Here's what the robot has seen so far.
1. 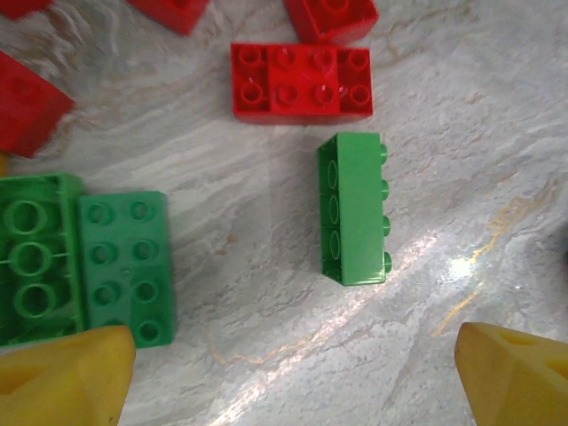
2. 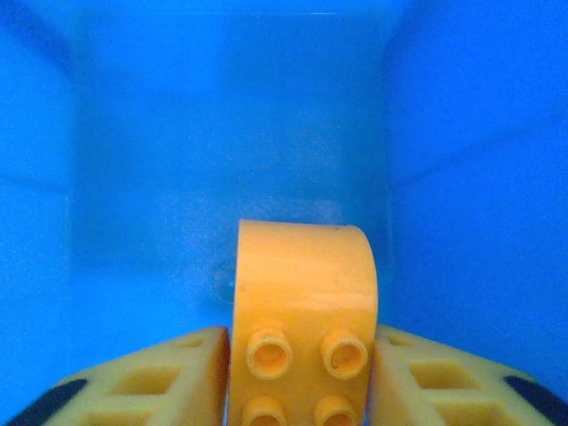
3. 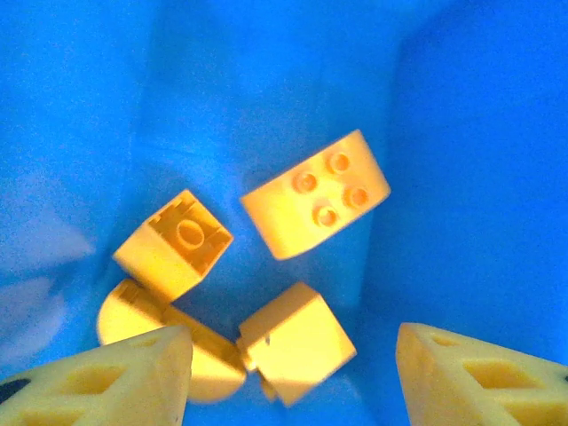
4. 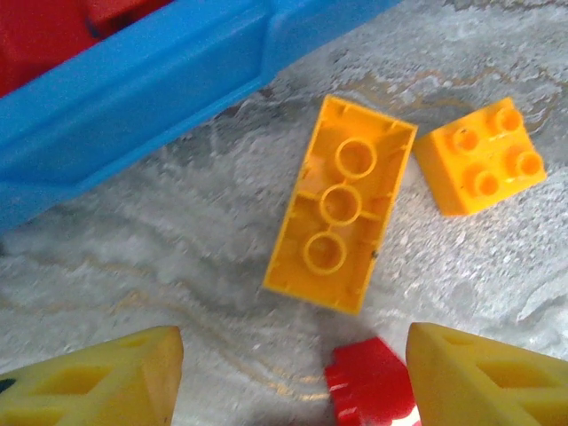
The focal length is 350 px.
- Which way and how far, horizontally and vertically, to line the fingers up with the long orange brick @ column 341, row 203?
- 1.6 cm right, then 2.6 cm up
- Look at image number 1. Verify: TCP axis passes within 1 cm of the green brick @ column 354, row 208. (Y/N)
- N
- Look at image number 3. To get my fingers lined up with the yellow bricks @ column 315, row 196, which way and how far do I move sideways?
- 0.9 cm right
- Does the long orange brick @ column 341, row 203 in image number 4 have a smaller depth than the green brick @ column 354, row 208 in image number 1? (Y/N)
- Y
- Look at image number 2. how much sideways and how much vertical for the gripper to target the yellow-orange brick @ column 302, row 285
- 0.2 cm right, then 2.3 cm up
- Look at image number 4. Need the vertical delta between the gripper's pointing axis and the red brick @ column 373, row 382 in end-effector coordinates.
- 2.0 cm down
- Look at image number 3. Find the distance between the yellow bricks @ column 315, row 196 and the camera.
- about 14.1 cm
